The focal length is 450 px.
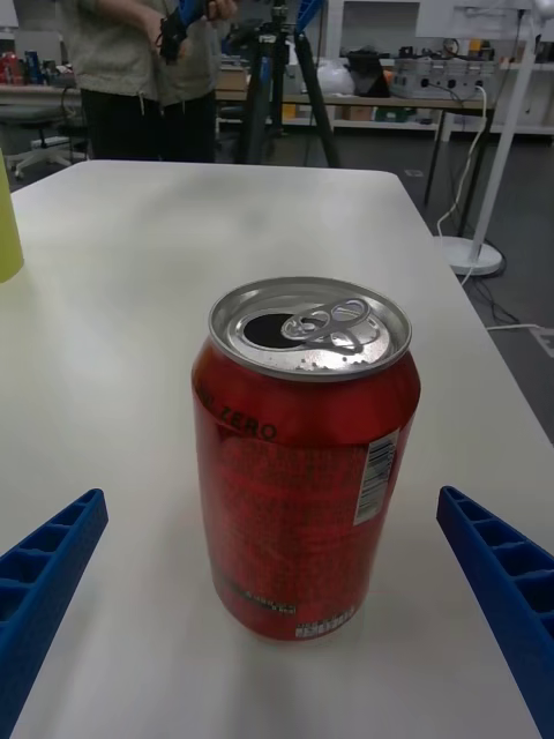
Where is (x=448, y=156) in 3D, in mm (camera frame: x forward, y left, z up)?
(4591, -1764, 2198)

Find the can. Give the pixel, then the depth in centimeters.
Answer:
(306, 456), 11.4 centimeters

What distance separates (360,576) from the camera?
15.8 centimetres

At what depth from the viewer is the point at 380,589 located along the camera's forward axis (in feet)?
0.63

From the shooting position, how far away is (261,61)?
3.965ft

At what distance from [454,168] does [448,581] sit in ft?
15.62

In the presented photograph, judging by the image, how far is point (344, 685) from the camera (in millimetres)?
162

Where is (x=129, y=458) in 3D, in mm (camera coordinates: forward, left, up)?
(249, 80, -48)

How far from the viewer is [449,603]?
0.614ft

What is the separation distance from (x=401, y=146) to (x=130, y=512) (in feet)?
18.95

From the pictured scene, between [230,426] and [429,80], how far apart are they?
8.669ft

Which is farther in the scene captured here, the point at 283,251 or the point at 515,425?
the point at 283,251

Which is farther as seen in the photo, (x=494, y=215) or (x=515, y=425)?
(x=494, y=215)

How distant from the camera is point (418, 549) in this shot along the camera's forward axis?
20.8 centimetres

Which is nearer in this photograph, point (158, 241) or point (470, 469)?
point (470, 469)

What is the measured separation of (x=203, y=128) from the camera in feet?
4.80

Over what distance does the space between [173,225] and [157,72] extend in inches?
39.23

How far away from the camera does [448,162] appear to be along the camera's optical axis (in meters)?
4.39
